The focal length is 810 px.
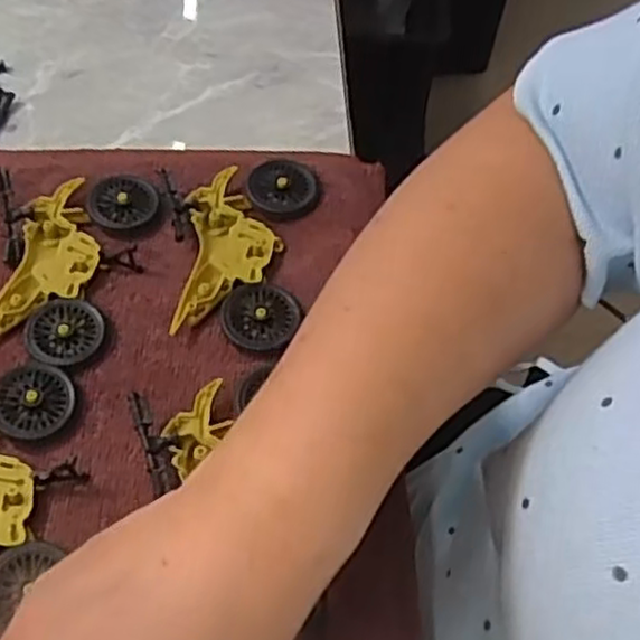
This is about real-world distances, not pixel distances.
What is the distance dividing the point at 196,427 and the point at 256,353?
4.8 cm

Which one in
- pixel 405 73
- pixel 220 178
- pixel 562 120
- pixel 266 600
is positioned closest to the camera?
pixel 266 600

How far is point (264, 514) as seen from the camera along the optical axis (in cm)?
22.6

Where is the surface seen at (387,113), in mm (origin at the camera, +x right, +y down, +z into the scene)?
(93, -287, 1131)

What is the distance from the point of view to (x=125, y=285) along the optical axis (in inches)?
15.52

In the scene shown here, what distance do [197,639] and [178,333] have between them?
183 millimetres

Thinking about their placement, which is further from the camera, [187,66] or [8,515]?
[187,66]

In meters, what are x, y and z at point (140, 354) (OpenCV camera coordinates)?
(-0.084, 0.016, 0.371)

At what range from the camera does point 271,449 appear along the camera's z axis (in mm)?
239

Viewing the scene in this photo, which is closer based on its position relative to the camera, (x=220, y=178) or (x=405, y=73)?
(x=220, y=178)

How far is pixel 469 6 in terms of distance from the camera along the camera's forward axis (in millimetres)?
1631

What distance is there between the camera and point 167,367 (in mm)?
368

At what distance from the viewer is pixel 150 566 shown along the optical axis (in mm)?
224

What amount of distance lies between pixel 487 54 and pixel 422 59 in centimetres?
74.3

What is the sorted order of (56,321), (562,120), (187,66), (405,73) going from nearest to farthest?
(562,120), (56,321), (187,66), (405,73)

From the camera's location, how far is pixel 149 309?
38.7 centimetres

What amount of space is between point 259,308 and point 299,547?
0.170 metres

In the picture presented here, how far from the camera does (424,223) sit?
0.290 metres

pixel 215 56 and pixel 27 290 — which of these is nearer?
pixel 27 290

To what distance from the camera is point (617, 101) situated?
276 mm

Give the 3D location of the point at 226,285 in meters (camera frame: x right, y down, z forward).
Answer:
(-0.046, -0.017, 0.389)

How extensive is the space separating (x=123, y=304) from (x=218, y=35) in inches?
9.15

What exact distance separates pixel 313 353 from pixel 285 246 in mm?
157
